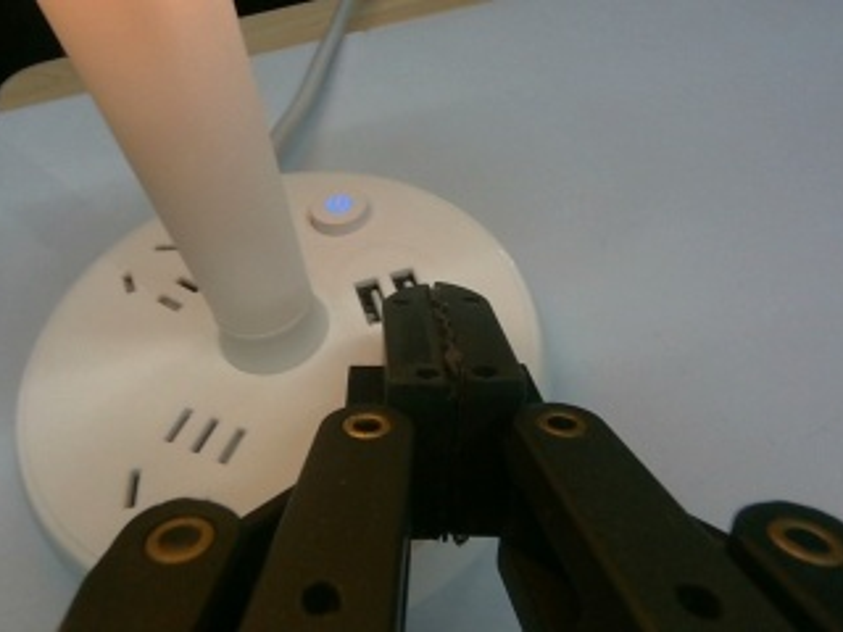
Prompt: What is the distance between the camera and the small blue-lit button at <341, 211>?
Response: 15 centimetres

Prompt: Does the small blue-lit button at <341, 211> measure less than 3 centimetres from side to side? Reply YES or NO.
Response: YES

